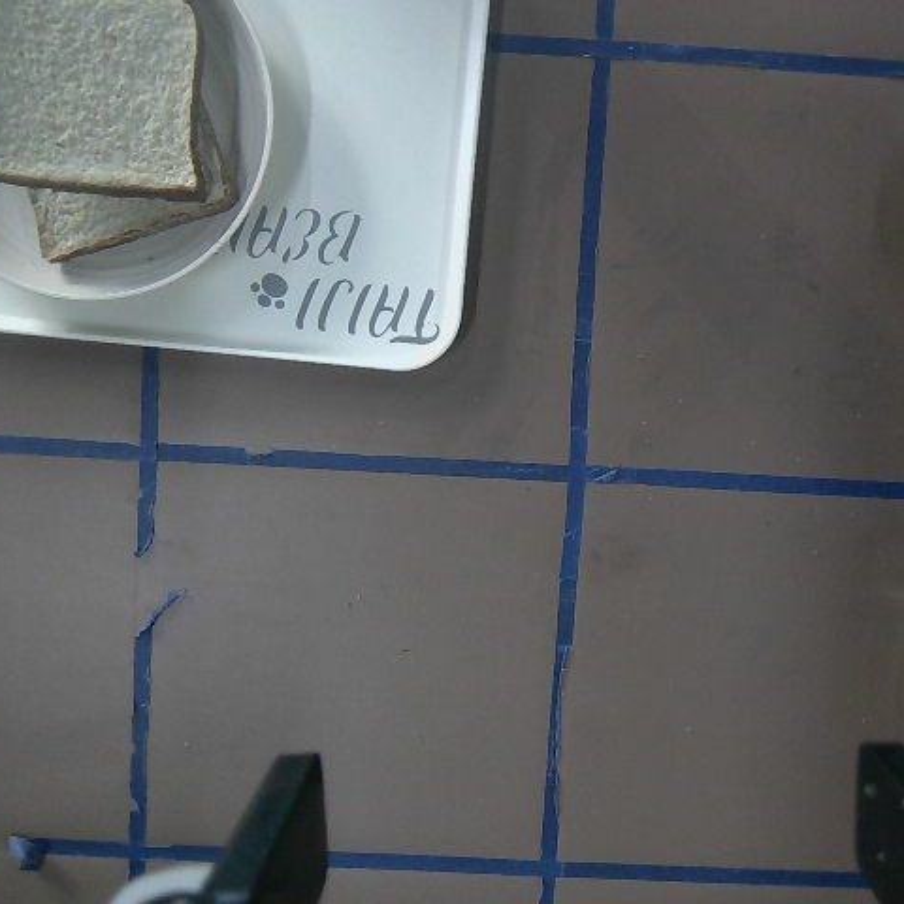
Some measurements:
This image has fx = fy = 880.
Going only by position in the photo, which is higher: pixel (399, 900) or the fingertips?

the fingertips

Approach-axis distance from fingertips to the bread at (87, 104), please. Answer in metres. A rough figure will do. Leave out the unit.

0.31

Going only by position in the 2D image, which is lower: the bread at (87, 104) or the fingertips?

the fingertips

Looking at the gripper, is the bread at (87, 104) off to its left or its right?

left

